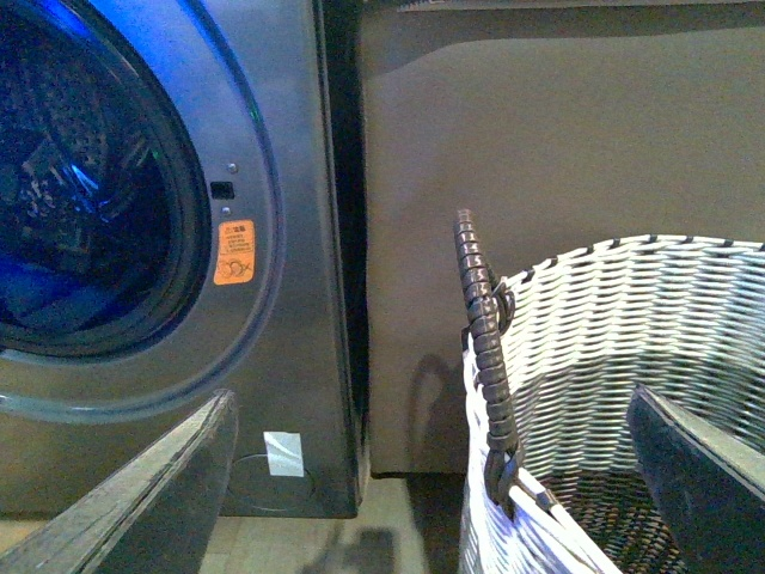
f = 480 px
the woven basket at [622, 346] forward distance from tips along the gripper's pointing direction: 28.5 centimeters
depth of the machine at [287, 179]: 37.6 centimeters
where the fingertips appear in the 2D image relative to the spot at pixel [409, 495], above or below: above
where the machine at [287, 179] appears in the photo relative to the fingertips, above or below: above
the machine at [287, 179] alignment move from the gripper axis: left 8.4 centimeters; down 4.1 centimeters
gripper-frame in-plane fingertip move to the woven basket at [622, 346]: right 21.6 centimeters; down 19.6 centimeters
